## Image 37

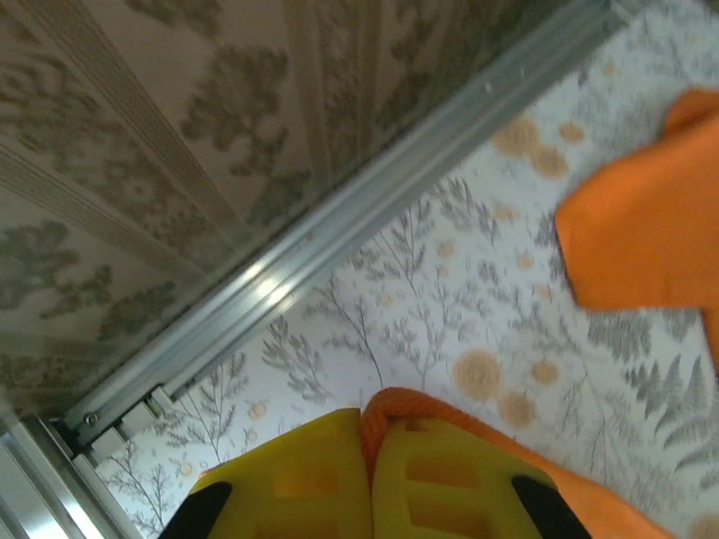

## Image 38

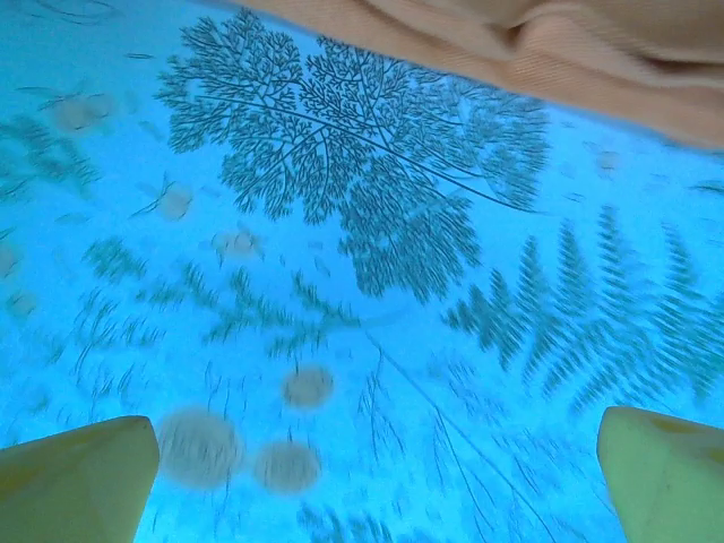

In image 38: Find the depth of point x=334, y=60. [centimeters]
16.9 centimeters
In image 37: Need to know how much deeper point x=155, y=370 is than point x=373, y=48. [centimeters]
8.5 centimeters
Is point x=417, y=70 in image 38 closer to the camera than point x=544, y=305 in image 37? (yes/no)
yes
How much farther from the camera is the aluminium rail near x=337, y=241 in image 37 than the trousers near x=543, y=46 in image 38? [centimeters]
21.8 centimeters
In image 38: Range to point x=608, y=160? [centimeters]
18.8 centimeters
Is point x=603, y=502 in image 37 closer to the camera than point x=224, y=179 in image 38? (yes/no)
no
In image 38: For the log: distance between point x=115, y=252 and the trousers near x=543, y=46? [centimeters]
17.8 centimeters
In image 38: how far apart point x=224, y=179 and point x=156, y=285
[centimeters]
5.1 centimeters
